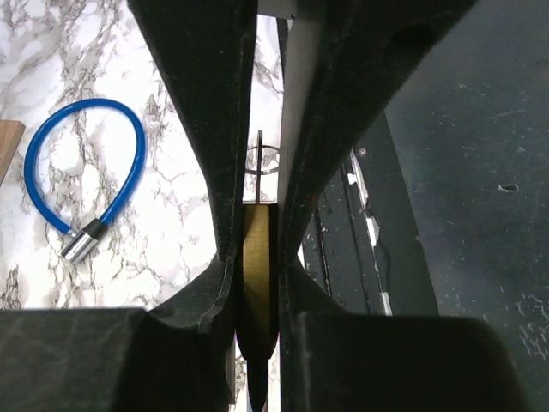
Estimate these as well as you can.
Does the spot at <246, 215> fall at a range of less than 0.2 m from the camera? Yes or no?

yes

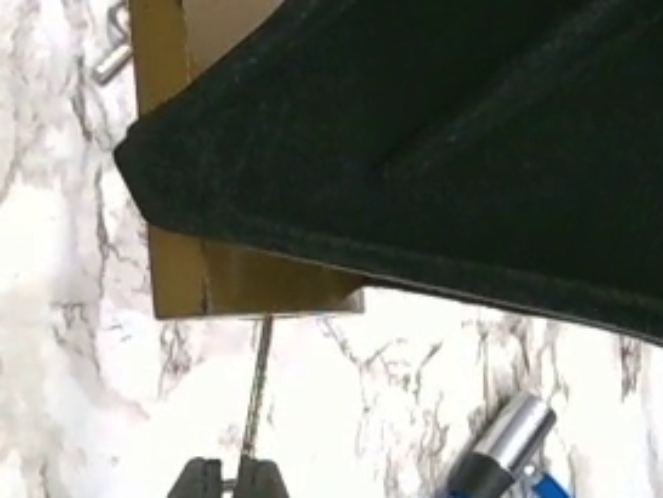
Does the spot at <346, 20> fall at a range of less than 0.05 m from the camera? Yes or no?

no

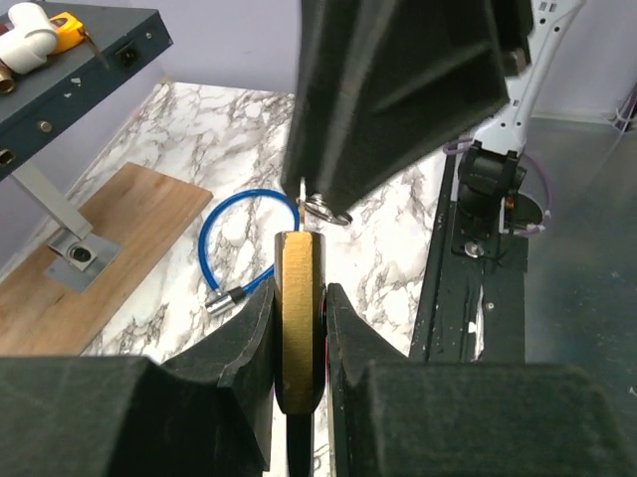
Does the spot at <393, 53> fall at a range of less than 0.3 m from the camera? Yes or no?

yes

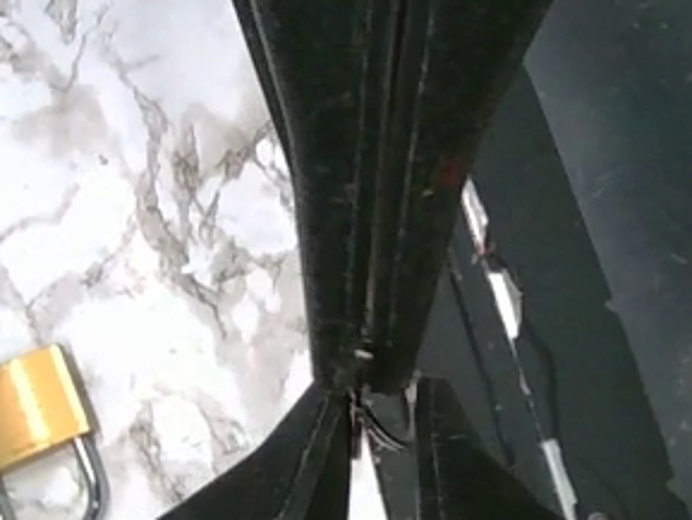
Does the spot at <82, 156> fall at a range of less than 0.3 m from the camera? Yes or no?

no

